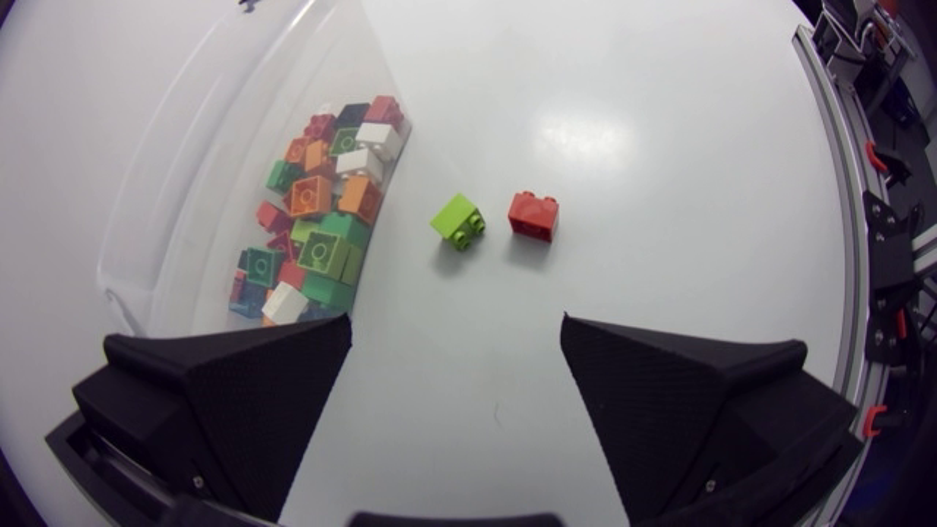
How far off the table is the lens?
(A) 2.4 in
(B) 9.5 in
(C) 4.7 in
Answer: B
